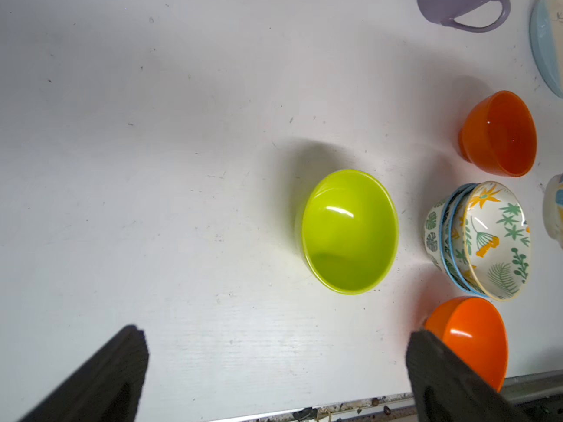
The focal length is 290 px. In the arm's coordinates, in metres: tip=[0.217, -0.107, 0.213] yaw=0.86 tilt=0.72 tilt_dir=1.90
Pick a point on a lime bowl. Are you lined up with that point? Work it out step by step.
Lime bowl: at (348, 232)
Going straight down, the gripper lands at: (194, 260)
Error right in the image ≈ 0.163 m
Error up in the image ≈ 0.023 m
Image right, in the arm's axes = (cos(yaw), sin(yaw)) = (cos(0.86), sin(0.86)) = (0.652, 0.758)
Image up, in the arm's axes = (-sin(yaw), cos(yaw)) = (-0.758, 0.652)
Move = error right × image right + error up × image up = 0.163 × (0.652, 0.758) + 0.023 × (-0.758, 0.652) = (0.089, 0.139) m
Goal = tip + move = (0.217, -0.107) + (0.089, 0.139) = (0.306, 0.032) m
Length of the move = √(0.089² + 0.139²) = 0.165 m
Lined up (within 0.02 m)? 0.165 ≥ 0.02, so no
